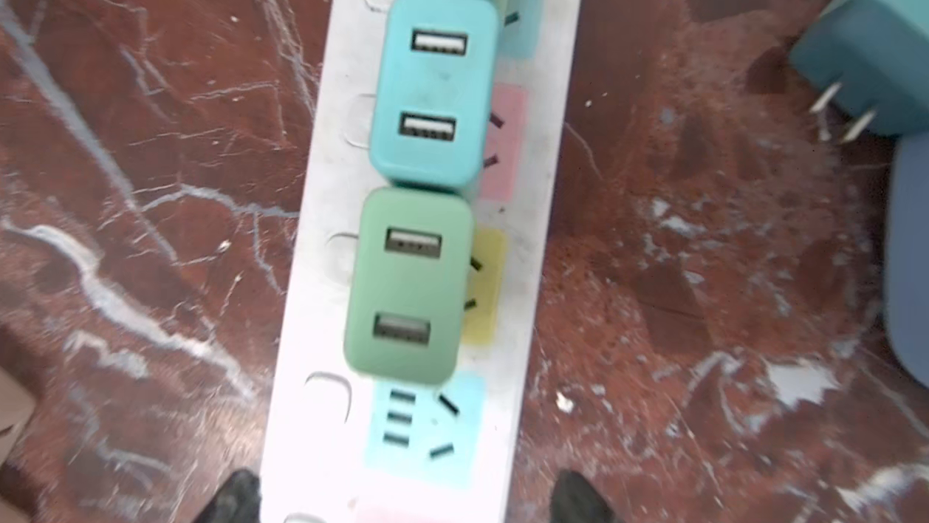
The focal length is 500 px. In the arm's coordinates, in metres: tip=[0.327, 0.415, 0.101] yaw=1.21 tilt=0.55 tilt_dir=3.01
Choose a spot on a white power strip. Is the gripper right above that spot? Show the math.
White power strip: pixel (385, 465)
Spot straight below the gripper: (421, 396)
Offset right in the picture ≈ -0.012 m
Offset up in the picture ≈ -0.020 m
Picture right, in the arm's axes = (cos(yaw), sin(yaw)) = (cos(1.21), sin(1.21)) = (0.353, 0.936)
Picture up, in the arm's axes = (-sin(yaw), cos(yaw)) = (-0.936, 0.353)
Move = offset right · picture right + offset up · picture up = -0.012 · (0.353, 0.936) + (-0.020) · (-0.936, 0.353) = (0.014, -0.018) m
Target = tip + move = (0.327, 0.415) + (0.014, -0.018) = (0.341, 0.397) m
Length of the move = √(0.014² + (-0.018)²) = 0.023 m
Lined up (within 0.02 m)? 0.023 ≥ 0.02, so no
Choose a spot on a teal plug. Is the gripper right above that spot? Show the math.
Teal plug: pixel (913, 37)
Spot straight below the gripper: (421, 396)
Offset right in the picture ≈ 0.145 m
Offset up in the picture ≈ 0.100 m
Picture right, in the arm's axes = (cos(yaw), sin(yaw)) = (cos(1.21), sin(1.21)) = (0.353, 0.936)
Picture up, in the arm's axes = (-sin(yaw), cos(yaw)) = (-0.936, 0.353)
Move = offset right · picture right + offset up · picture up = 0.145 · (0.353, 0.936) + 0.100 · (-0.936, 0.353) = (-0.042, 0.171) m
Target = tip + move = (0.327, 0.415) + (-0.042, 0.171) = (0.285, 0.586) m
Length of the move = √((-0.042)² + 0.171²) = 0.176 m
Lined up (within 0.02 m)? 0.176 ≥ 0.02, so no
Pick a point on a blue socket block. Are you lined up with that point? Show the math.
Blue socket block: pixel (444, 28)
Spot straight below the gripper: (421, 396)
Offset right in the picture ≈ 0.010 m
Offset up in the picture ≈ 0.089 m
Picture right, in the arm's axes = (cos(yaw), sin(yaw)) = (cos(1.21), sin(1.21)) = (0.353, 0.936)
Picture up, in the arm's axes = (-sin(yaw), cos(yaw)) = (-0.936, 0.353)
Move = offset right · picture right + offset up · picture up = 0.010 · (0.353, 0.936) + 0.089 · (-0.936, 0.353) = (-0.080, 0.041) m
Target = tip + move = (0.327, 0.415) + (-0.080, 0.041) = (0.247, 0.456) m
Length of the move = √((-0.080)² + 0.041²) = 0.090 m
Lined up (within 0.02 m)? 0.090 ≥ 0.02, so no
